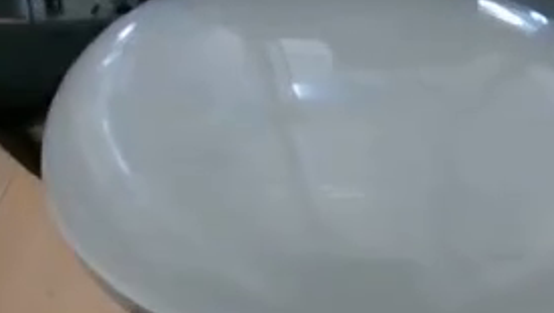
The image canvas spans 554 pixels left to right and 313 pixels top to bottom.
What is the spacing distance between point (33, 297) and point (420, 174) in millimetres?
284

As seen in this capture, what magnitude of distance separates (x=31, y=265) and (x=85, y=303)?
4.3 cm

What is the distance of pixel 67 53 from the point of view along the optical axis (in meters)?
0.162

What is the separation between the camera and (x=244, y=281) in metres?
0.066

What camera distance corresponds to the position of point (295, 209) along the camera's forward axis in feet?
0.226

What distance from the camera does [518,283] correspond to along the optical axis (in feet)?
0.216

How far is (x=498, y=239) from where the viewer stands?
0.222 ft

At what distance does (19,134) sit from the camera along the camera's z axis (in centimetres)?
16.7

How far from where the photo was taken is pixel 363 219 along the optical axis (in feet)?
0.223

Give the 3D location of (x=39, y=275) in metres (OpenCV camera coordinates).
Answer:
(-0.119, 0.060, 0.329)

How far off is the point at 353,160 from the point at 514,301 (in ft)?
0.075

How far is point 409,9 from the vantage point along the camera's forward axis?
0.095 metres

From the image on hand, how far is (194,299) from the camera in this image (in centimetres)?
6.6

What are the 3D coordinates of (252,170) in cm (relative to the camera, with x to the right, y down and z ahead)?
(-0.3, 0.2, 7.2)

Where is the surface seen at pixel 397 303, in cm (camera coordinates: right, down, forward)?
(1.2, 1.5, 6.4)

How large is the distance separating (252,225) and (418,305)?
0.019 meters
